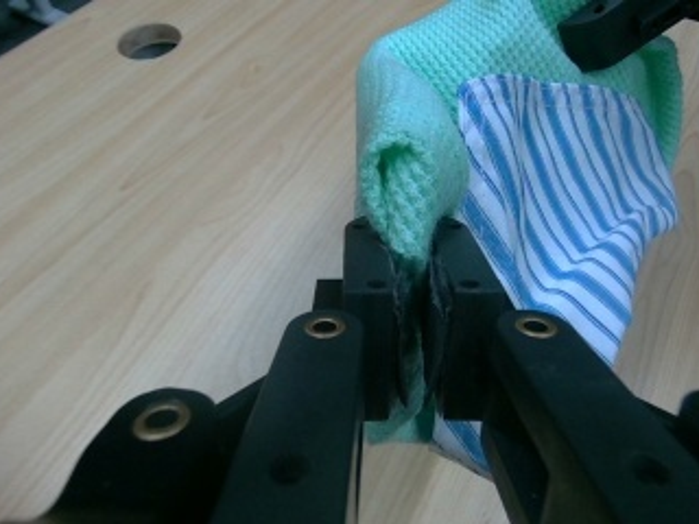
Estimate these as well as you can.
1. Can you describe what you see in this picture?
A black gripper is pinching a textured mint-green cloth with a blue-and-white striped fabric section above a light wooden tabletop, with another black gripper part at the upper right.
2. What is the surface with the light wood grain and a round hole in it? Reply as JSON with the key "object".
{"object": "table"}
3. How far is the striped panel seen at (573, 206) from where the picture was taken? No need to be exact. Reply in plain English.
From where the picture was taken, the striped panel seen at (573, 206) is about 148 millimetres away.
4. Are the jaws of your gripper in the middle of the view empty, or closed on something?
They are closed on part of the green cloth.
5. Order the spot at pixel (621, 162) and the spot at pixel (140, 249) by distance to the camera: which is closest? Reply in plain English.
In the comparison between the spot at pixel (621, 162) and the spot at pixel (140, 249), the closer to the camera is the spot at pixel (621, 162).
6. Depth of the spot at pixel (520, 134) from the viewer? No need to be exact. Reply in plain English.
From the viewpoint of this photo, the spot at pixel (520, 134) is 137 millimetres away.
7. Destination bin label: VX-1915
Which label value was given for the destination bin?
VX-1915
